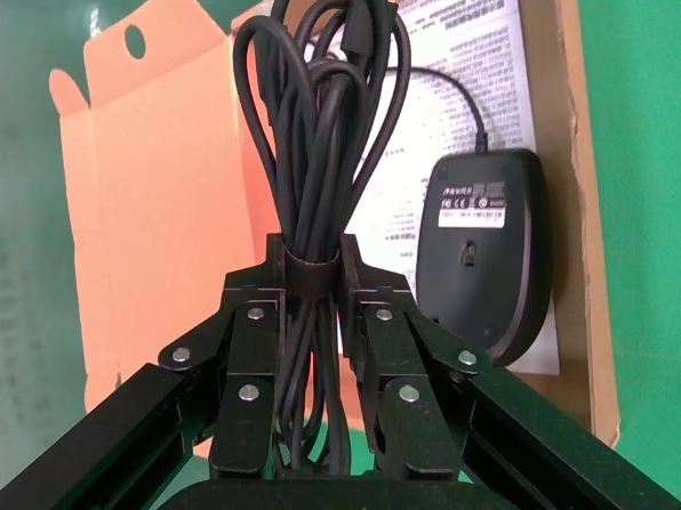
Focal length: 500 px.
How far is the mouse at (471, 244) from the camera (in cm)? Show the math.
Real size ≈ 5.7 cm
Endpoints: (419, 241), (551, 251)
Size in the image = √((551 - 419)² + (251 - 241)²) = 132 px
Depth = focal length · real size / size in the image = 500 · 5.7 / 132 = 21.6 cm
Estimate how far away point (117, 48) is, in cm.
43.7
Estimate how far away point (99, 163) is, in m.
0.480
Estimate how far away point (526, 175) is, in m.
0.209
